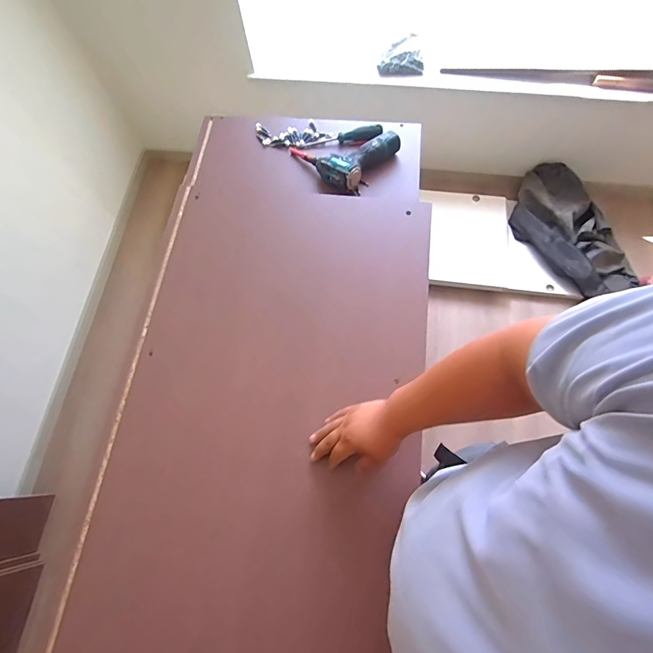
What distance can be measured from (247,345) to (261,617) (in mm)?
456

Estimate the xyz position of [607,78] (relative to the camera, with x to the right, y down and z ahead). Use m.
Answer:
(0.997, -0.880, 1.349)

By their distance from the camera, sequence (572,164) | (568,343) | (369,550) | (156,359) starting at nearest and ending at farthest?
(568,343) → (369,550) → (156,359) → (572,164)

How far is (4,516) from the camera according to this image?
4.118 ft

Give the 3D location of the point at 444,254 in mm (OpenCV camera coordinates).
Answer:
(560, -341, 1802)

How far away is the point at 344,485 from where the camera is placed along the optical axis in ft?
2.283

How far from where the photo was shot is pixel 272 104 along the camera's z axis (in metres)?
1.549

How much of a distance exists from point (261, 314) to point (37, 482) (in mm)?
1218

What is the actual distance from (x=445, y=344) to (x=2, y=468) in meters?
1.664

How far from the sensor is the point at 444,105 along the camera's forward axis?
1490 mm

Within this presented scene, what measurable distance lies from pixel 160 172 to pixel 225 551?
6.222 feet

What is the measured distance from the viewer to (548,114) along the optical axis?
1459 mm

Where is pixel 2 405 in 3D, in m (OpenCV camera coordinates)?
(-1.164, 0.284, 1.366)

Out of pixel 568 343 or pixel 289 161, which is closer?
pixel 568 343

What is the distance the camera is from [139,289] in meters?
1.672

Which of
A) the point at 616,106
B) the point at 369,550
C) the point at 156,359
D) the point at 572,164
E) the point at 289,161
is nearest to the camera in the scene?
the point at 369,550

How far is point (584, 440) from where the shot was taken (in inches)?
9.04

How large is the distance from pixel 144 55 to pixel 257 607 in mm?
1874

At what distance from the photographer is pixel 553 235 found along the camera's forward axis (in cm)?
156.1

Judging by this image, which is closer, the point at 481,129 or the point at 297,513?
the point at 297,513

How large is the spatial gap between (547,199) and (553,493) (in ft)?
5.438

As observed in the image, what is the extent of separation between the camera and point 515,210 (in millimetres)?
1623

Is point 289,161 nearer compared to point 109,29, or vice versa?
point 289,161
